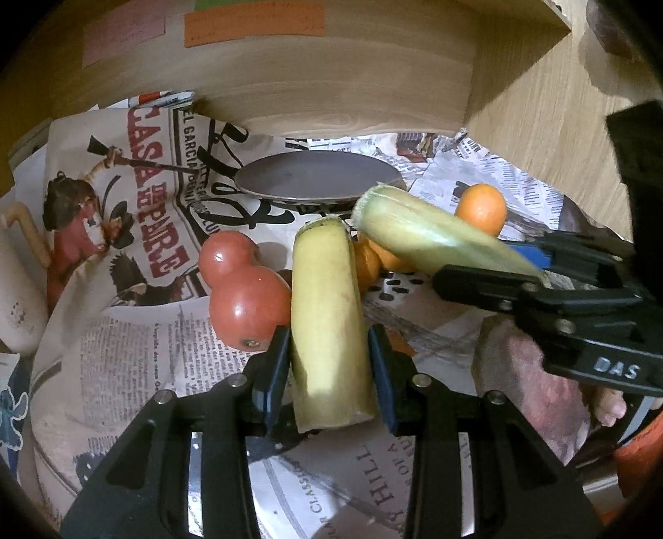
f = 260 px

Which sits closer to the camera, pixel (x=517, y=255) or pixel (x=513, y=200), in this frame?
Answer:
Pixel (x=517, y=255)
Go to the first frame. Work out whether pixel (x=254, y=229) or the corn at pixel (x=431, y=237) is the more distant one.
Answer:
Pixel (x=254, y=229)
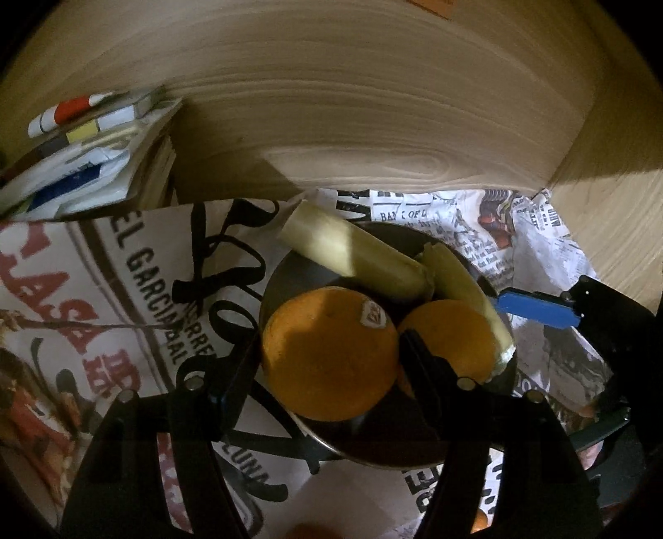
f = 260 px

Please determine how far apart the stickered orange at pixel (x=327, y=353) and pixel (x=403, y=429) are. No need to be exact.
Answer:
Approx. 0.08 m
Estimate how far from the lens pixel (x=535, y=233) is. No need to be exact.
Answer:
Approx. 0.31 m
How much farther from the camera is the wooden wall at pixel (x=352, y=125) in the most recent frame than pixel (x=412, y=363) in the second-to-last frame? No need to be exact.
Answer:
0.09 m
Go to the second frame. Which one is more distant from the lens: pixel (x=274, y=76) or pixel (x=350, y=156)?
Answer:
Pixel (x=350, y=156)
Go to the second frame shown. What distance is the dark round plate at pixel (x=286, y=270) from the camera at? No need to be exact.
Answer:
Approx. 0.18 m
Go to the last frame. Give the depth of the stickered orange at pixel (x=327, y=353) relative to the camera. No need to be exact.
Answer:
Approx. 0.09 m
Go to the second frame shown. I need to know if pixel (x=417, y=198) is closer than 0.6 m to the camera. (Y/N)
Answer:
Y
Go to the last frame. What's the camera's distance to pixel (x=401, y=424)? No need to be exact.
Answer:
Approx. 0.12 m
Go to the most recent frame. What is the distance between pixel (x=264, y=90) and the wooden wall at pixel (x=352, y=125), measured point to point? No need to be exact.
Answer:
Approx. 0.07 m
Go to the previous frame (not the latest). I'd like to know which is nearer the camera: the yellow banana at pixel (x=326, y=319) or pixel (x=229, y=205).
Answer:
The yellow banana at pixel (x=326, y=319)
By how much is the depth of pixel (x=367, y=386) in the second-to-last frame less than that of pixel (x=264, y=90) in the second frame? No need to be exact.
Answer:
0.04 m
